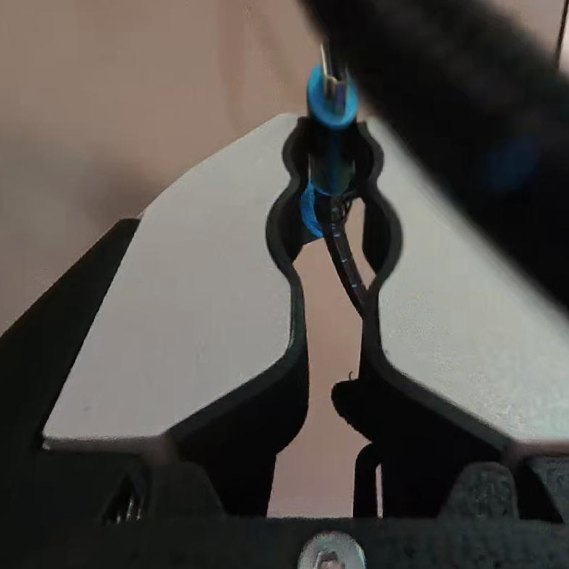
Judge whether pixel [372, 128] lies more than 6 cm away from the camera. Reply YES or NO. YES
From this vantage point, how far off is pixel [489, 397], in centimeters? 7.1 cm
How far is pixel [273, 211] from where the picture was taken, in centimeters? 9.7 cm
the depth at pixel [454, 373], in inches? 2.9 in
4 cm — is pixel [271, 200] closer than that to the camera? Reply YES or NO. NO
